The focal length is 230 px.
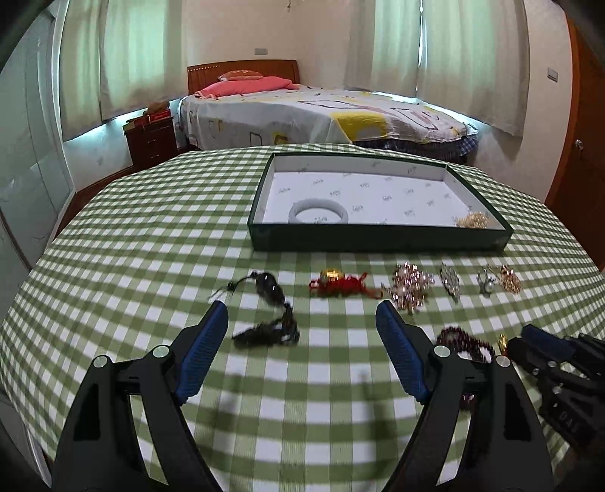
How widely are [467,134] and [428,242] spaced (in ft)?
4.959

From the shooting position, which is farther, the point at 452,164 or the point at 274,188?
the point at 452,164

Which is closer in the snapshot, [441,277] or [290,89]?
[441,277]

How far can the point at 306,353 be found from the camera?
0.152 metres

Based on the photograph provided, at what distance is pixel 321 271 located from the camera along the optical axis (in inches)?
8.24

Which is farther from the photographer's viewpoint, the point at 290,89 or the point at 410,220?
the point at 290,89

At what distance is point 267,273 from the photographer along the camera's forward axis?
0.194 m

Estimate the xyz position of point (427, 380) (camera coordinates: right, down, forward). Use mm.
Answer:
(42, 46, 61)

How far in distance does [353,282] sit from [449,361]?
0.424 feet

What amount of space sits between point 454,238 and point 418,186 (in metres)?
0.171

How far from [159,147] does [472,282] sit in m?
2.235

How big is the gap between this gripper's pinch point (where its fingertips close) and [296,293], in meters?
0.063

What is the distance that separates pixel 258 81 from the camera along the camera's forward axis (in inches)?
69.71

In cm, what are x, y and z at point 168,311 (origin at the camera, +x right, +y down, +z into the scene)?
(-11.7, 5.8, 17.3)

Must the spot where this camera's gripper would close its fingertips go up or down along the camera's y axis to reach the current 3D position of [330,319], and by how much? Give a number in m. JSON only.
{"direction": "down", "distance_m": 0.023}

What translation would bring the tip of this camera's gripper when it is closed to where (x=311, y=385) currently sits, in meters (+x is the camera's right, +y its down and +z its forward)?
(0.006, 0.058, 0.003)

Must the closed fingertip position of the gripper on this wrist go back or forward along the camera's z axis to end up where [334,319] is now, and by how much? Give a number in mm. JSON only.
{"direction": "forward", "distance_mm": 43}

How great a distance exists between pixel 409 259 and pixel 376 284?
54mm

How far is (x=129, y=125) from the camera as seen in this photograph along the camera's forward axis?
1362 mm

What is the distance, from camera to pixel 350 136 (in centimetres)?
58.9

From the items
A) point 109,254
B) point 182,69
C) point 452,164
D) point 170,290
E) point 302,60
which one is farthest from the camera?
point 302,60

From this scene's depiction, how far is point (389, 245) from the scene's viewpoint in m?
0.225

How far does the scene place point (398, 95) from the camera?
1516 mm

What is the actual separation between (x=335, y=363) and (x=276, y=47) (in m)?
3.112

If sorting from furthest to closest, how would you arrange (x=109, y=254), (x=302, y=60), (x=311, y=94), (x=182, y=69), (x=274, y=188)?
(x=302, y=60) > (x=182, y=69) > (x=311, y=94) > (x=274, y=188) > (x=109, y=254)

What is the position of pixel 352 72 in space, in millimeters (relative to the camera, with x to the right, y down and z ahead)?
(475, -1638, 1746)

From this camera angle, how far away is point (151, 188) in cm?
36.3
